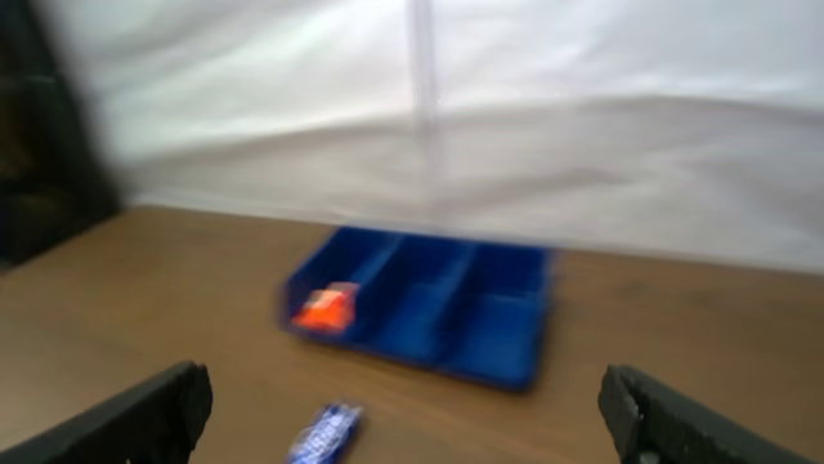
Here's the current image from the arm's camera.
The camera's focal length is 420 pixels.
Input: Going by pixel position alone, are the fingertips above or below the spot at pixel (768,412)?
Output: Above
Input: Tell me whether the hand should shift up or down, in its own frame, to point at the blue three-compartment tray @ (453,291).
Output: Down
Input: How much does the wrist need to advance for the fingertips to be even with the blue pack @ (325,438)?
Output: Roughly 17.3 centimetres
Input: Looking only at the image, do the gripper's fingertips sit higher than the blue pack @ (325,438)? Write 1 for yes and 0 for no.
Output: 1
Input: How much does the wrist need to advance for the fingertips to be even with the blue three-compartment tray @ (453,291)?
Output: Roughly 29.3 centimetres
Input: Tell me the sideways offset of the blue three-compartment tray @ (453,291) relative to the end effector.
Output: 4.1 centimetres to the right
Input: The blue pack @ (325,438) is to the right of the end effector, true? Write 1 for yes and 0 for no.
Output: 0
